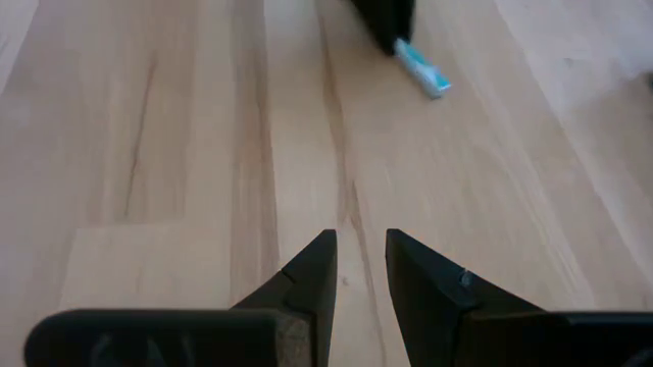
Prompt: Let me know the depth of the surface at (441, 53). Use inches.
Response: The depth is 10.8 inches.

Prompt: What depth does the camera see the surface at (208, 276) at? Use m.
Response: 0.155 metres or so.

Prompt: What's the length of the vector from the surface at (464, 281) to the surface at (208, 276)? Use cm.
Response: That's roughly 12.3 centimetres.

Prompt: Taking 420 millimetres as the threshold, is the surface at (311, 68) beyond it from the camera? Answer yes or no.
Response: no

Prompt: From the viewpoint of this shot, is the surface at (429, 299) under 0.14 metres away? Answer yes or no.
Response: yes

